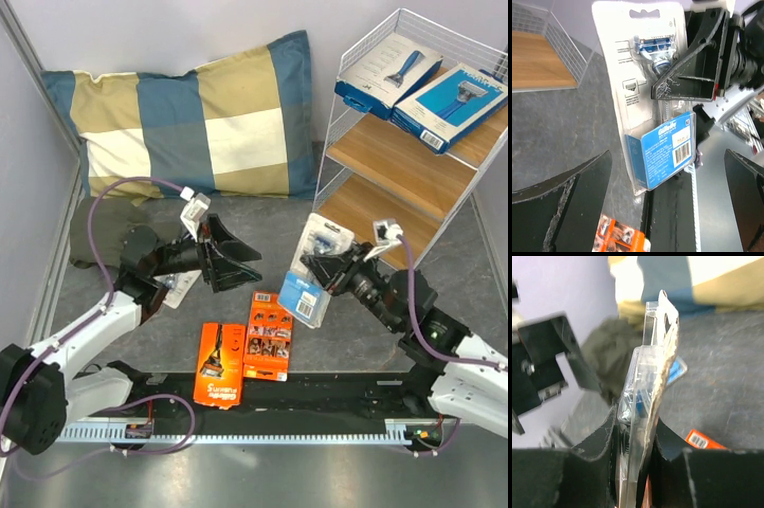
[request] how much further does the gripper need to advance to be level with the blue-labelled pack at pixel (663, 152)
(in cm)
[reply] 5
